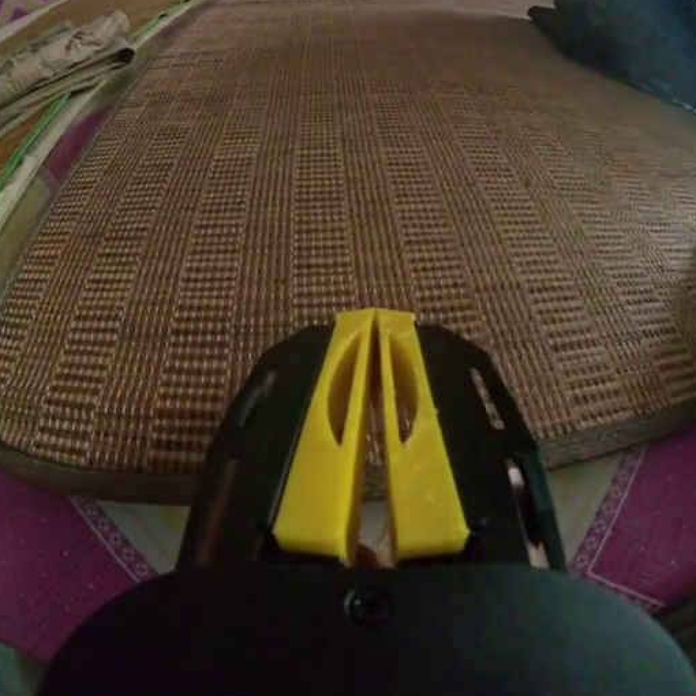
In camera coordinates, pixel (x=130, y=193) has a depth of 25 centimetres.
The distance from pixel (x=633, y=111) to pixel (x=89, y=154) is 59 centimetres.
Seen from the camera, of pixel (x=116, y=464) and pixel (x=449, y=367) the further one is pixel (x=116, y=464).
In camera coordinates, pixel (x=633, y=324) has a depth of 19 centimetres.
